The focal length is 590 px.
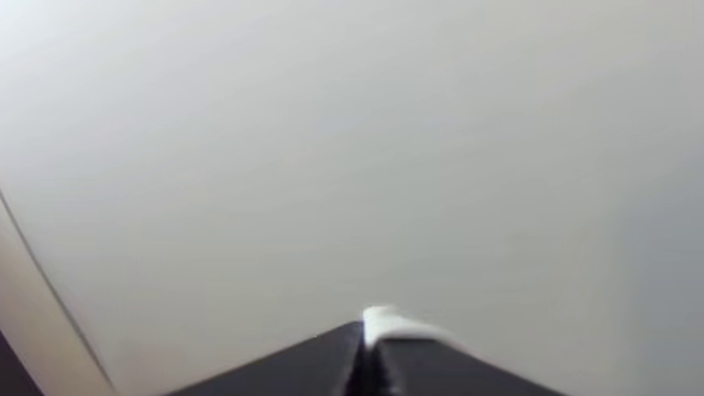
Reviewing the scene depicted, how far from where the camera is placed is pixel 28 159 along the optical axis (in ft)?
3.11

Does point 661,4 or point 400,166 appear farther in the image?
point 400,166

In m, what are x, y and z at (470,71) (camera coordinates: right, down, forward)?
(0.104, -0.111, 0.504)

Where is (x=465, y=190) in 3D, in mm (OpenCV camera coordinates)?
(109, -7, 564)

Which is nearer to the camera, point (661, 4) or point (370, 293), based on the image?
point (661, 4)

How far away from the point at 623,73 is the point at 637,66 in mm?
13

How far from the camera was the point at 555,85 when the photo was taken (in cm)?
47.3

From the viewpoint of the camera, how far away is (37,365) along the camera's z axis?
58.16 inches

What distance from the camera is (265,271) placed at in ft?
2.48

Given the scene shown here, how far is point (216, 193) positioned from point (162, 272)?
225mm

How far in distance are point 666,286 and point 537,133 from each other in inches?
7.79

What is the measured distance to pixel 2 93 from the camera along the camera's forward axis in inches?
35.57

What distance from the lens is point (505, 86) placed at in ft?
1.63

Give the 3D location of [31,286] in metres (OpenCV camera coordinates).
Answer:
(-0.733, 0.206, 1.204)

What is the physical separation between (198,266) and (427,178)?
1.303 ft

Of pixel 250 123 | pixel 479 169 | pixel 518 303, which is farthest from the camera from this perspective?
pixel 250 123

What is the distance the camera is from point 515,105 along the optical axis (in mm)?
500

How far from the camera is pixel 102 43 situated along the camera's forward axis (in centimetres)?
71.4

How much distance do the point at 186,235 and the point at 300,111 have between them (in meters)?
0.30

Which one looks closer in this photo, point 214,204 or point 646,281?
point 646,281

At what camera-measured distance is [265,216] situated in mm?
708

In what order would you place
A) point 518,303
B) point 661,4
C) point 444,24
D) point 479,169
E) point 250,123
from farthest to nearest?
point 250,123
point 518,303
point 479,169
point 444,24
point 661,4

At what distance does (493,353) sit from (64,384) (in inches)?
49.40
